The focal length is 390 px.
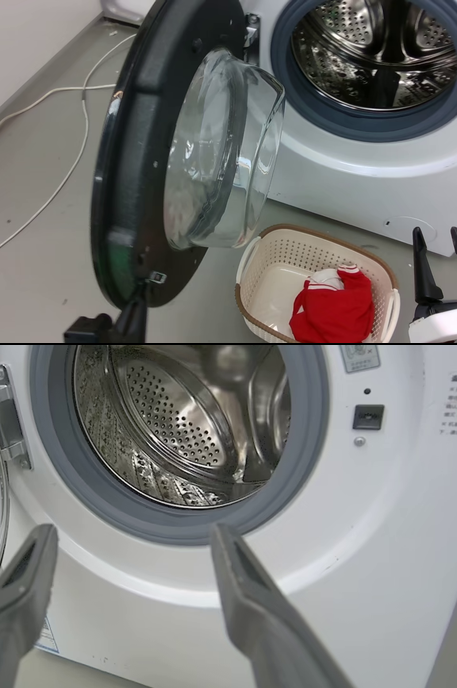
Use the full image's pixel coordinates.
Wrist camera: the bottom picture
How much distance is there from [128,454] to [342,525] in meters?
0.49

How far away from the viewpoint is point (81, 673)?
68.8 cm

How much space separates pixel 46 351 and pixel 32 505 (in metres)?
0.22

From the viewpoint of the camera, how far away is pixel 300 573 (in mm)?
469

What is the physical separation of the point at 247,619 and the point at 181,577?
0.44 metres

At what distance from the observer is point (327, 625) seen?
0.48 metres

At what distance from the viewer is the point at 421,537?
40.3 cm

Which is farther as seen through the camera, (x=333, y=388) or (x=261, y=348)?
(x=261, y=348)

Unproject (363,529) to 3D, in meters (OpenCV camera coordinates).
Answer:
(0.125, 0.013, 0.421)

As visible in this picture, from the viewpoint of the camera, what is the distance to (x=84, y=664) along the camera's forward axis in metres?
0.67

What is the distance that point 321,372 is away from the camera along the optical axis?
373 millimetres

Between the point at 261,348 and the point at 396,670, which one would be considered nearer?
the point at 396,670

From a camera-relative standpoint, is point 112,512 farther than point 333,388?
Yes

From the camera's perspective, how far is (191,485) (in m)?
0.83

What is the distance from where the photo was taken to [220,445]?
0.83 m

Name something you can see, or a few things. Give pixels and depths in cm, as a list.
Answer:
- steel drum [178, 391]: 79.6 cm

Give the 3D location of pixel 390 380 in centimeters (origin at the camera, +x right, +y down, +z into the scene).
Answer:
(12.9, -11.2, 36.2)

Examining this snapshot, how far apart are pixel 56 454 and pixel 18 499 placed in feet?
0.32
